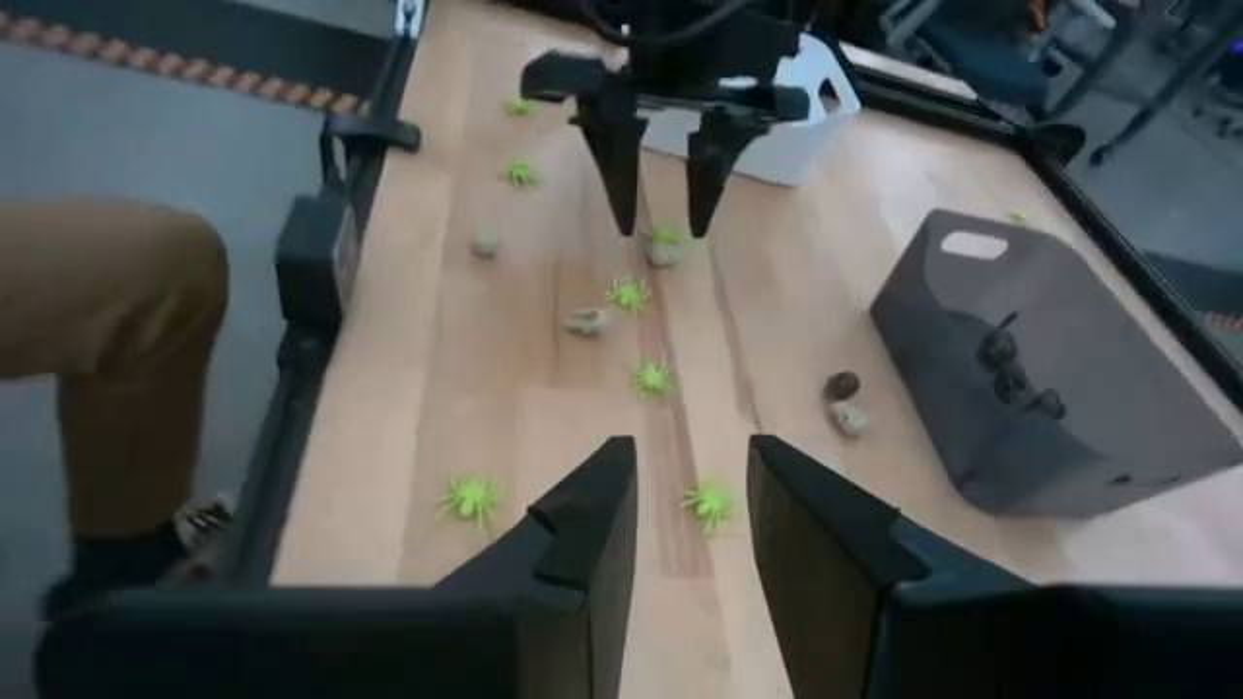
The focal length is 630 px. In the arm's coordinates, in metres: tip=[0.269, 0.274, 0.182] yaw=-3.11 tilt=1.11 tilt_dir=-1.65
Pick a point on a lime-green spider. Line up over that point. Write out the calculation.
Lime-green spider: at (628, 292)
Going straight down, the gripper lands: below the image
Error right in the image ≈ 0.029 m
Error up in the image ≈ 0.236 m
Image right, in the arm's axes = (cos(yaw), sin(yaw)) = (cos(-3.11), sin(-3.11)) = (-1.000, -0.032)
Image up, in the arm's axes = (-sin(yaw), cos(yaw)) = (0.032, -1.000)
Move = error right × image right + error up × image up = 0.029 × (-1.000, -0.032) + 0.236 × (0.032, -1.000) = (-0.021, -0.237) m
Goal = tip + move = (0.269, 0.274) + (-0.021, -0.237) = (0.248, 0.037) m
Distance to move = √((-0.021)² + (-0.237)²) = 0.238 m
Lined up before moving (within 0.02 m)? 0.238 ≥ 0.02, so no
